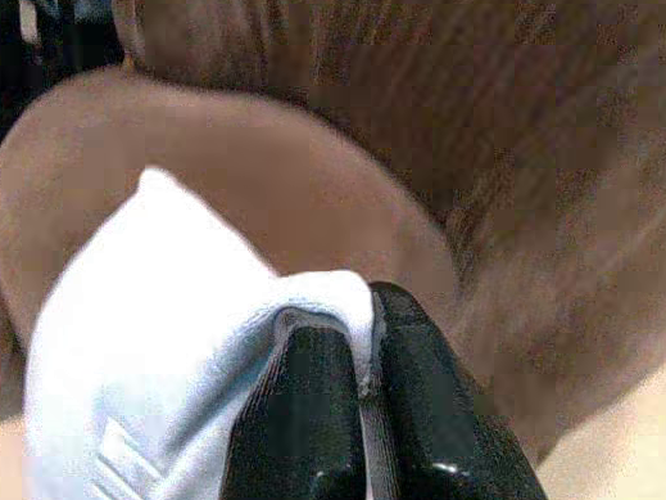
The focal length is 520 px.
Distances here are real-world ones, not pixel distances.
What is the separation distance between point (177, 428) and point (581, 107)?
0.544m

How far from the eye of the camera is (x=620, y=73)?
0.525 m

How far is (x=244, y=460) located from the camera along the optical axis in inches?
2.38

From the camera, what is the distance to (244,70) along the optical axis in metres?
0.818

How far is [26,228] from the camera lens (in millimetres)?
544

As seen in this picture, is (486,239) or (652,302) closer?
(652,302)

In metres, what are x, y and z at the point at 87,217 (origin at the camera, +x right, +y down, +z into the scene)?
(-0.262, -0.034, 0.551)

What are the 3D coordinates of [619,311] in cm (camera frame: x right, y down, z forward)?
(20.4, 4.4, 38.6)

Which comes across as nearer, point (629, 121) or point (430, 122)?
point (629, 121)

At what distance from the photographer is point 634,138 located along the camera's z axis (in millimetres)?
464

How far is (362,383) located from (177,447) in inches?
2.03

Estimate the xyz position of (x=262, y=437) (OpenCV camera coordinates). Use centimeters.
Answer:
(-0.8, 2.2, 6.2)

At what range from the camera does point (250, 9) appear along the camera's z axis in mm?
762

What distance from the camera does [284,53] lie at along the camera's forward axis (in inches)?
31.40

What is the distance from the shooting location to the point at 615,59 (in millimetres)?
538

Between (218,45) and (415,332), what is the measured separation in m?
0.794

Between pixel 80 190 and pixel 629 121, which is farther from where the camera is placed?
pixel 80 190

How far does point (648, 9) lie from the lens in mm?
540

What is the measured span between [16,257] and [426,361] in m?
0.570

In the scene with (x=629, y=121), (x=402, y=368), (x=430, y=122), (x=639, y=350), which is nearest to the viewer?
(x=402, y=368)

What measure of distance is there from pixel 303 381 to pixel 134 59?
2.808 feet

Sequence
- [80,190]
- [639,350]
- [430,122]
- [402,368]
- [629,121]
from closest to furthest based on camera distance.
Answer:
[402,368]
[639,350]
[629,121]
[80,190]
[430,122]
